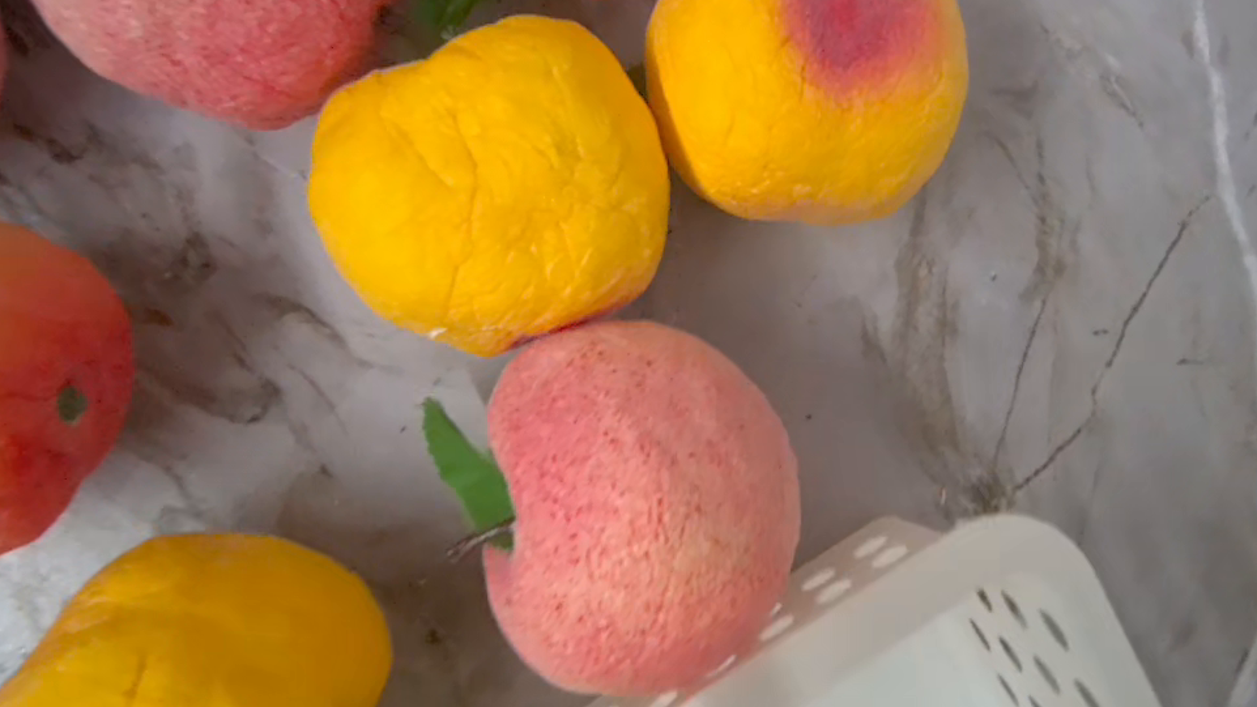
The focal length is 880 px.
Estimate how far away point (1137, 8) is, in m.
0.259
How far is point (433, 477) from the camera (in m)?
0.222
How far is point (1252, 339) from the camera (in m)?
0.259
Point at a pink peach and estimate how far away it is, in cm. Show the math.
Position in the image: (642, 503)
Endpoints: (512, 505), (800, 513)
Apparent span = sqrt((800 - 512)^2 + (513 - 505)^2) = 288 px
True span ≈ 5.8 cm
Distance = focal length * true span / apparent span = 880 * 5.8 / 288 = 17.7 cm
